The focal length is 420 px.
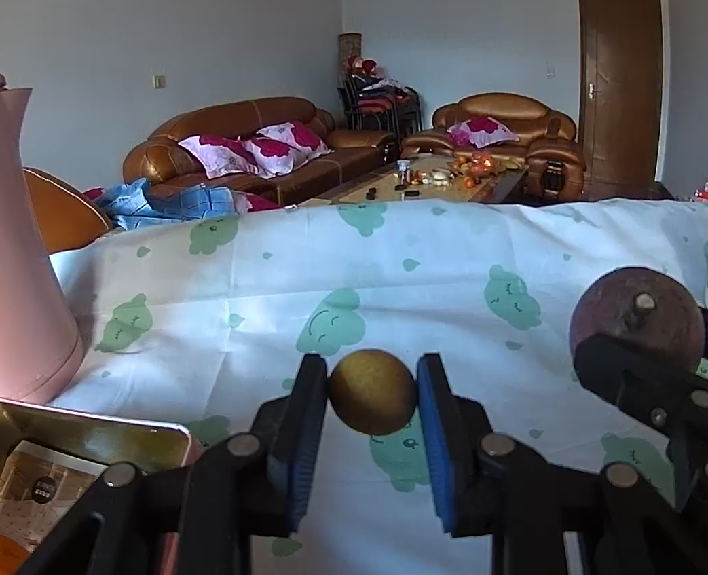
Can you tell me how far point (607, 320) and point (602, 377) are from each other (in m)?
0.019

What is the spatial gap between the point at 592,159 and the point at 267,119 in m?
3.157

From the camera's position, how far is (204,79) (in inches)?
107.04

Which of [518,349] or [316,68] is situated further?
[316,68]

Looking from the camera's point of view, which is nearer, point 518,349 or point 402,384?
point 402,384

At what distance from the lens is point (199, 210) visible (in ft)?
4.645

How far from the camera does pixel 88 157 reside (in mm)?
2072

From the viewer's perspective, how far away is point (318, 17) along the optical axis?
12.087 feet

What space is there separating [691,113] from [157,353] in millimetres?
4051

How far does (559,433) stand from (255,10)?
382.1 cm

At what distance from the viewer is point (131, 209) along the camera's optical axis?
1.166 m

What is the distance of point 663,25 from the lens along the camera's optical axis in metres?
2.595

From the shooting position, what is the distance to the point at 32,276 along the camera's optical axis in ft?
0.755

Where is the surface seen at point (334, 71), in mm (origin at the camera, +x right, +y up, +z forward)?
(-228, 2360, 4121)

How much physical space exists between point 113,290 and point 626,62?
14.763ft

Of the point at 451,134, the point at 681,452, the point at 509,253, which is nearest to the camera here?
the point at 681,452

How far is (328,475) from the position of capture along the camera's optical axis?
0.637 ft

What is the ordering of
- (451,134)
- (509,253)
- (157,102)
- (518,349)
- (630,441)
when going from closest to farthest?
(630,441), (518,349), (509,253), (157,102), (451,134)

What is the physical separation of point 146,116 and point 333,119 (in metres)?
1.956

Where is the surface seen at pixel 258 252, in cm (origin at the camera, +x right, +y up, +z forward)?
(-8.1, 2.9, 34.4)

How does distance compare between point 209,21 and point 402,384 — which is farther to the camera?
point 209,21

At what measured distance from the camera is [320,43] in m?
3.808

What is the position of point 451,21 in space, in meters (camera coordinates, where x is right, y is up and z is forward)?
(0.993, 2.740, 3.568)
